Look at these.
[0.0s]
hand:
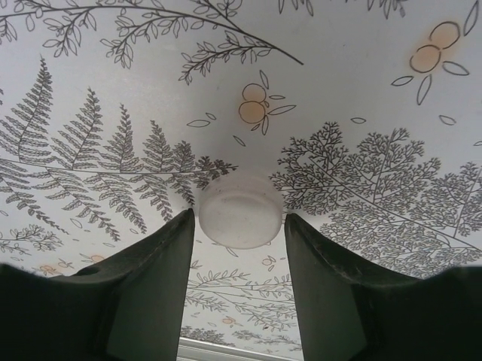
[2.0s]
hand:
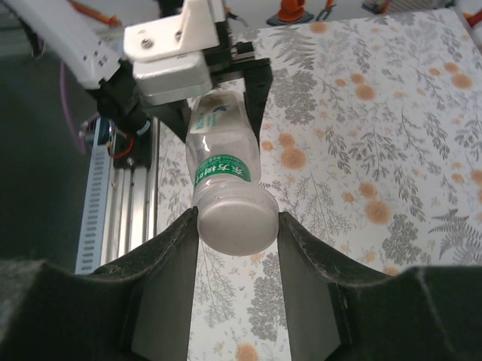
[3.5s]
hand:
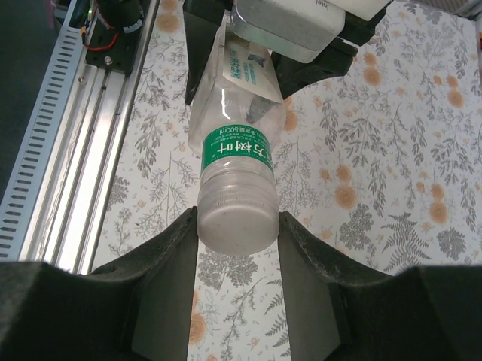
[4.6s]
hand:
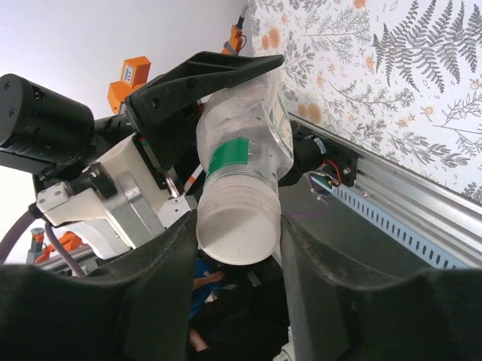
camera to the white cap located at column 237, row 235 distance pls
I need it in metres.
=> ~0.133m.
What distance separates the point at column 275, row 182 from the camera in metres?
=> ~0.160m.
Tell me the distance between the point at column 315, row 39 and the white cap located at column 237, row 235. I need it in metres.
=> ~0.461m.
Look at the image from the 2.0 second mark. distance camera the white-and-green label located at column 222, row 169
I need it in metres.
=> ~0.197m.
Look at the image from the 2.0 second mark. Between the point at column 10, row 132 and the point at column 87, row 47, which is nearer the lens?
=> The point at column 87, row 47.
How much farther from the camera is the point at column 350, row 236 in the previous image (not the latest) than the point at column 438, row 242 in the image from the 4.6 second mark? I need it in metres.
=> 0.096m.
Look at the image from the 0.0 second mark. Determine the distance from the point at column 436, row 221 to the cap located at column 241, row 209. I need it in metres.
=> ~0.098m.
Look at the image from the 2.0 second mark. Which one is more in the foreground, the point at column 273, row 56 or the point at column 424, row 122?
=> The point at column 424, row 122.
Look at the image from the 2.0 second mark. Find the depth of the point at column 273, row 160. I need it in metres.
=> ~0.555m.
